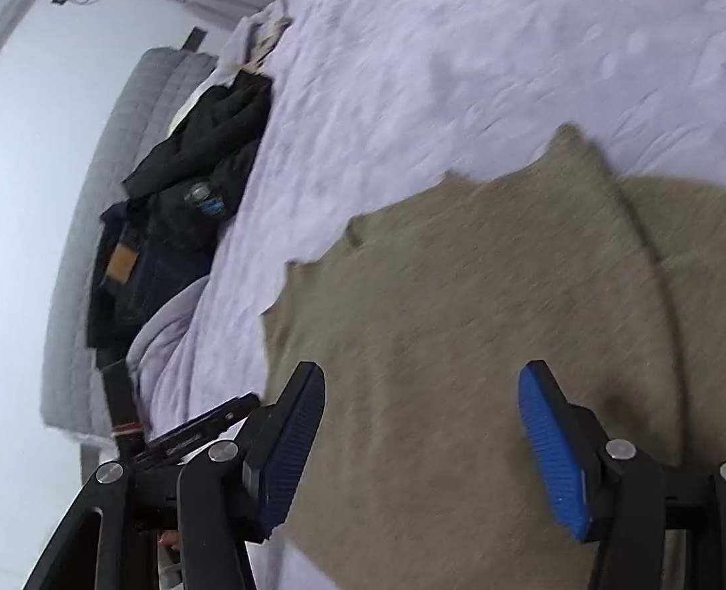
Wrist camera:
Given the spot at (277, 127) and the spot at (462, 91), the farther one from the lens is the spot at (277, 127).
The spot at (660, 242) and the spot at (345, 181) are 31.4 centimetres apart.
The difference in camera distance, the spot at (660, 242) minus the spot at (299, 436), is 3.2 centimetres.
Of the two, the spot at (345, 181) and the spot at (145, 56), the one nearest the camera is the spot at (345, 181).
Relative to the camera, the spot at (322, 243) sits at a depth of 41.8 centimetres.
